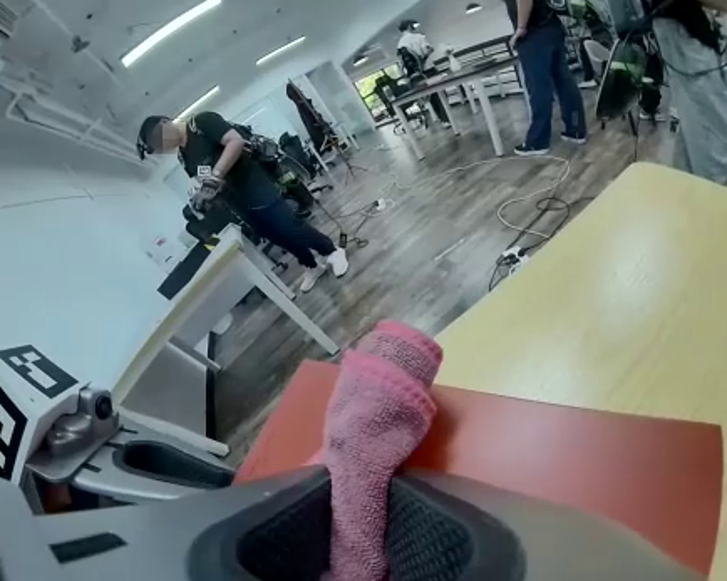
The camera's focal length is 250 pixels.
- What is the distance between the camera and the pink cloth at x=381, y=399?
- The range from the camera to the pink cloth at x=381, y=399 is 8.4 centimetres.
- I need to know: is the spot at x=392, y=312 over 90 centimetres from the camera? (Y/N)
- Y.
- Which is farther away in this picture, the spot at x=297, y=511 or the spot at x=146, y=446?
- Of the spot at x=297, y=511 and the spot at x=146, y=446, the one sitting further away is the spot at x=146, y=446.
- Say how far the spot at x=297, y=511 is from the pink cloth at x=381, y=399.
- In the real scene, the spot at x=297, y=511 and the pink cloth at x=381, y=399 are separated by 4.8 centimetres, point to point.
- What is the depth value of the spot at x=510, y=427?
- The camera sees the spot at x=510, y=427 at a depth of 9.1 centimetres.
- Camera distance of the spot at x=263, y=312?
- From the lens, the spot at x=263, y=312 is about 224.4 centimetres away.
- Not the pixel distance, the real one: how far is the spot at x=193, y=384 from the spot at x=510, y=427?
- A string stretched from the spot at x=193, y=384 to the spot at x=510, y=427 would measure 208.9 centimetres.
